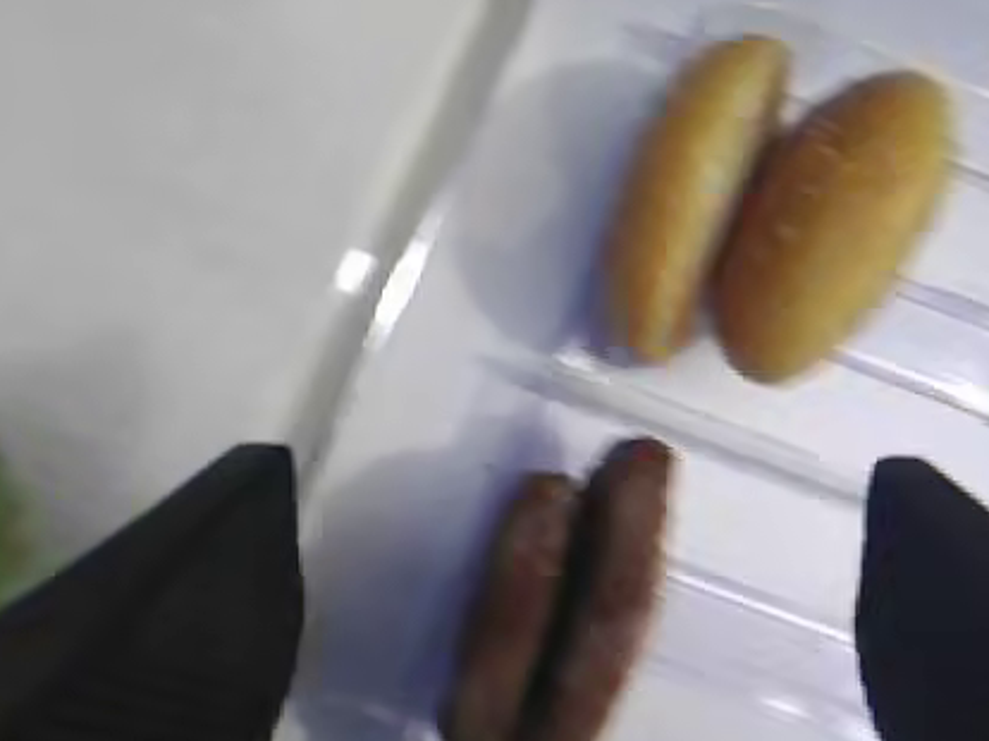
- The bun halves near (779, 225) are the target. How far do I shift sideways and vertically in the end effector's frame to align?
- right: 0.049 m, then down: 0.031 m
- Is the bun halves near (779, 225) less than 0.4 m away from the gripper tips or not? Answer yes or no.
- yes
